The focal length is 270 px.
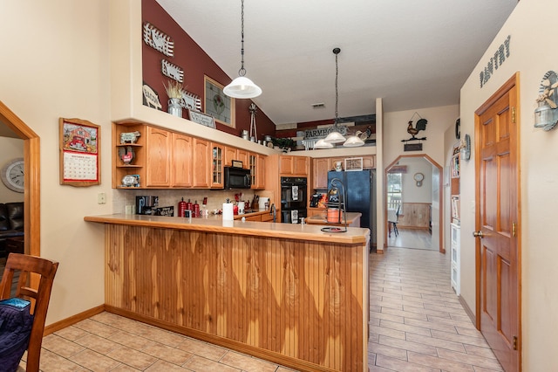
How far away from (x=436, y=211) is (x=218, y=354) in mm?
6089

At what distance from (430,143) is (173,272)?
586 centimetres

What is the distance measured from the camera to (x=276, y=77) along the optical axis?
503cm

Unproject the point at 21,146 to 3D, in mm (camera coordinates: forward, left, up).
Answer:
(5684, 5524, 850)

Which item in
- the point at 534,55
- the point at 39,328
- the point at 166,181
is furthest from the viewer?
the point at 166,181

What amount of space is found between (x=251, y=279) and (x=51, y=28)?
306 cm

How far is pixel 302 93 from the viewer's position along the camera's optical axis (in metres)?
5.57

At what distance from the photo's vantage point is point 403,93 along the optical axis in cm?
534

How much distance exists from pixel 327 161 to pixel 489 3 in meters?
3.93

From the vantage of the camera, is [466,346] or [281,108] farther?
[281,108]

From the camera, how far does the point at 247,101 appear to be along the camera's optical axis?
5.80 m

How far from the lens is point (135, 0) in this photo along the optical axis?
9.63ft

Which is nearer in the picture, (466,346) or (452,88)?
(466,346)

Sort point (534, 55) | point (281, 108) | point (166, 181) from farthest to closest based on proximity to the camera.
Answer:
point (281, 108) → point (166, 181) → point (534, 55)

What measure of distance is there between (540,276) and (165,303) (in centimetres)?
294

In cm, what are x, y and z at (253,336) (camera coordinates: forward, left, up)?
(222, 22, -126)

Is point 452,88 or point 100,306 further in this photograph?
point 452,88

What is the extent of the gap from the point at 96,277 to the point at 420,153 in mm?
6360

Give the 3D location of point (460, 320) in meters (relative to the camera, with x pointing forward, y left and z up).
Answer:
(2.83, -1.94, -1.43)

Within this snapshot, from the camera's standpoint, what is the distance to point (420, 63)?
4.32 meters

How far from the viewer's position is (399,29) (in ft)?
11.9

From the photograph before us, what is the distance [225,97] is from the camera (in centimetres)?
507

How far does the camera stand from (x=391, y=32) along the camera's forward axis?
371cm
